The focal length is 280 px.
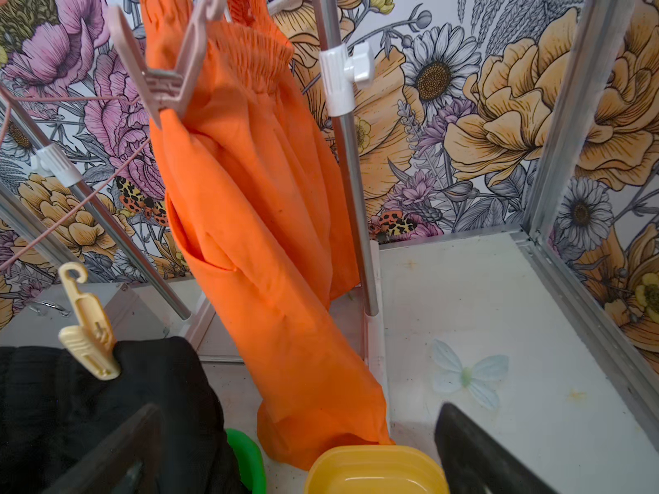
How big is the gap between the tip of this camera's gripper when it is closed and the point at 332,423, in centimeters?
32.0

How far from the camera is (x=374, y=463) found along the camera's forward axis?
345mm

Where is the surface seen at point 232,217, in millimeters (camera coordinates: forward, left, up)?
(156, 57, 16)

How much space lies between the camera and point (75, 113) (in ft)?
1.674

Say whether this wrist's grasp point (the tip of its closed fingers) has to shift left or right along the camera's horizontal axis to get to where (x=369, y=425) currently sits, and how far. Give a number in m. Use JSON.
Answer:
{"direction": "right", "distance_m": 0.057}

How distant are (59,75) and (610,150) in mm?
938

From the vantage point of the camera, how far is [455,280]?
56.2cm

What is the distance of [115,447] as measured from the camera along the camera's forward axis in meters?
0.065

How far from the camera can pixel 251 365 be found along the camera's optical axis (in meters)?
0.234

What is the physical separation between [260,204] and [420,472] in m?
0.349

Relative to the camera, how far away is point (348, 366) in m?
0.266

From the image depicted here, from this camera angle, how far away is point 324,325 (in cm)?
22.7

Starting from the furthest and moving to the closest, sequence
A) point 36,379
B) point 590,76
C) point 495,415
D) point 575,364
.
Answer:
point 590,76
point 575,364
point 495,415
point 36,379

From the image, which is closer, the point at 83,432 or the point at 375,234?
the point at 83,432

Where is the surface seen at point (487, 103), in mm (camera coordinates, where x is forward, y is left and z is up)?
(522, -266, 229)

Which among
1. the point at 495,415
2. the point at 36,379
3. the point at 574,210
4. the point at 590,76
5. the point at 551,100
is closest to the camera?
the point at 36,379

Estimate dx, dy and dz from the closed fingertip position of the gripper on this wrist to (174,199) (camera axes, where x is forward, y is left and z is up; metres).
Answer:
(0.069, 0.086, 0.082)

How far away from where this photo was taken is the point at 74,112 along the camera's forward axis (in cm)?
51.0

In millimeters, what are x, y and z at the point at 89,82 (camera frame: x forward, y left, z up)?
(481, 451, 289)

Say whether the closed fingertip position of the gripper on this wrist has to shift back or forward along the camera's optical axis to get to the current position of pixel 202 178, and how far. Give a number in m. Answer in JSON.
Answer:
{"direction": "forward", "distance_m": 0.051}

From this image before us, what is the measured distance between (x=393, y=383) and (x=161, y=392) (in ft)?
1.176

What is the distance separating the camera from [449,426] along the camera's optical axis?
0.088 metres

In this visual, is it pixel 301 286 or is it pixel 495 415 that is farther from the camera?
pixel 495 415

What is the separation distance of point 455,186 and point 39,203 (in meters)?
1.000

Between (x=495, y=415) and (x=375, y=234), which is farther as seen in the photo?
(x=375, y=234)

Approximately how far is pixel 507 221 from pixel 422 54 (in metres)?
0.389

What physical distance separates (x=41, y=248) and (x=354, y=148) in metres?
0.892
